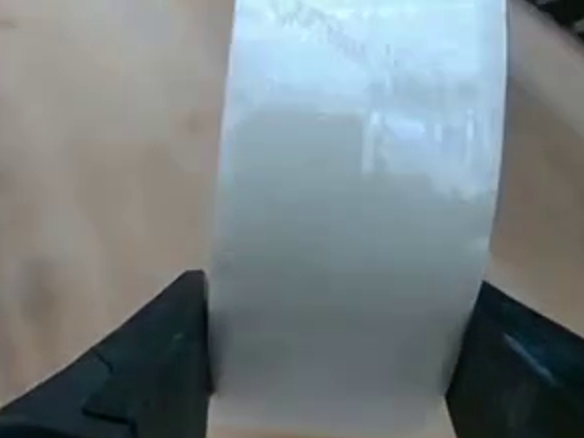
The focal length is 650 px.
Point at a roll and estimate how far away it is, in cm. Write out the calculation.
Position in the image: (367, 79)
Edges: (223, 136), (498, 160)
Apparent size = √((498 − 223)² + (160 − 136)²) = 276 px
Real size ≈ 3.5 cm
Depth = focal length × real size ÷ apparent size = 650 × 3.5 ÷ 276 = 8.2 cm
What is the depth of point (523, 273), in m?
0.243
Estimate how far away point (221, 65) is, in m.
0.325
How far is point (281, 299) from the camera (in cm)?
8.5
